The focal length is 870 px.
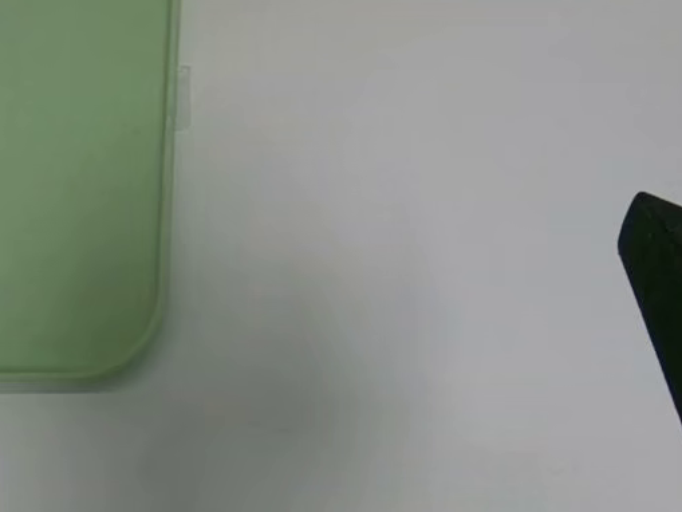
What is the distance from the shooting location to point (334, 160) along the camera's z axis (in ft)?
1.18

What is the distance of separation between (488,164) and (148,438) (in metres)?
0.17

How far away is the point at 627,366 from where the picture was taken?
12.82 inches

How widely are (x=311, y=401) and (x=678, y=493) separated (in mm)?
128

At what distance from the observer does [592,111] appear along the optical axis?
0.36 meters

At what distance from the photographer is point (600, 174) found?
13.73 inches

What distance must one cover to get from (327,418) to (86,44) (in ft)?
0.65

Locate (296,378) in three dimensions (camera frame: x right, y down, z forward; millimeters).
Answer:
(-18, 47, 331)

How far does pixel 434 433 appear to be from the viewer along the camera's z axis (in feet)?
1.06

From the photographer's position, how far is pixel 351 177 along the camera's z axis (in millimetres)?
355

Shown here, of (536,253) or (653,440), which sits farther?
(536,253)

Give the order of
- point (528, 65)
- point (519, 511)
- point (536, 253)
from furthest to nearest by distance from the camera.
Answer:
1. point (528, 65)
2. point (536, 253)
3. point (519, 511)

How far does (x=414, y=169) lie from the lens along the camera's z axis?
355mm

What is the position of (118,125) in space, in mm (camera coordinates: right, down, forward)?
(-97, -57, 369)

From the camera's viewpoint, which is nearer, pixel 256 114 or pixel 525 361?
pixel 525 361

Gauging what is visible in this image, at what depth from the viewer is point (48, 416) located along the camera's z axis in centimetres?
33.3

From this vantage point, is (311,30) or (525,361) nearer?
(525,361)

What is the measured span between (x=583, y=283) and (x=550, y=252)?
16 millimetres

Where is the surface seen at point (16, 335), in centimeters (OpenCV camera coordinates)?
(-13.3, 3.3, 34.2)

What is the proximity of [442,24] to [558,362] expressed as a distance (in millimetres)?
147

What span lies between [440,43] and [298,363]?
14.6cm

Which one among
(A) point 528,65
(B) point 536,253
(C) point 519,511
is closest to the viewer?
(C) point 519,511

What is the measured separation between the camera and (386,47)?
1.223 feet
